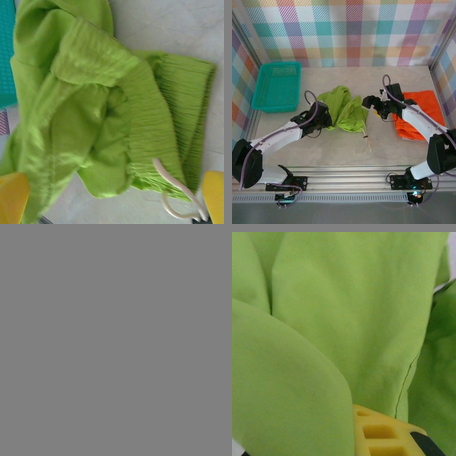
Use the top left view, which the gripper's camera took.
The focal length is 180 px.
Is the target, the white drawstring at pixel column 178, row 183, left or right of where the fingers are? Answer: right
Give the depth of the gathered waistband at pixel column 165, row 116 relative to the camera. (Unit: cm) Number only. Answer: 17.9
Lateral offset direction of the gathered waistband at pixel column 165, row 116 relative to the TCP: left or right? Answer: right
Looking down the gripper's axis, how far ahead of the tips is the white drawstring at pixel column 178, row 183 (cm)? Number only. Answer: 5.6
